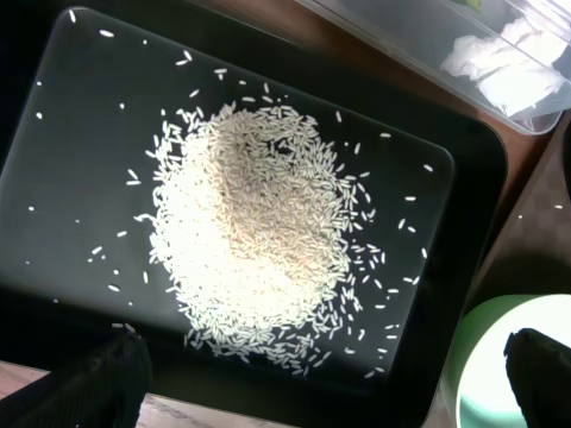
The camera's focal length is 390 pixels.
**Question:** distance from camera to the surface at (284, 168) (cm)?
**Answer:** The surface at (284, 168) sits 23.2 centimeters from the camera.

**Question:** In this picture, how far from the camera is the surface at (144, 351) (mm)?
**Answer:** The surface at (144, 351) appears at a camera distance of 99 millimeters.

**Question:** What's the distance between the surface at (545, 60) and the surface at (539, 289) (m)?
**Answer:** The surface at (539, 289) lies at a distance from the surface at (545, 60) of about 0.162 meters.

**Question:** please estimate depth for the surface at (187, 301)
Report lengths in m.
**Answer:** The surface at (187, 301) is at a depth of 0.231 meters.

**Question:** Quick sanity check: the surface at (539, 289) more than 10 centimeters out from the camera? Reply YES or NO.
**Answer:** YES

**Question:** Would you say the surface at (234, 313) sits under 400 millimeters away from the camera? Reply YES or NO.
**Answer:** YES

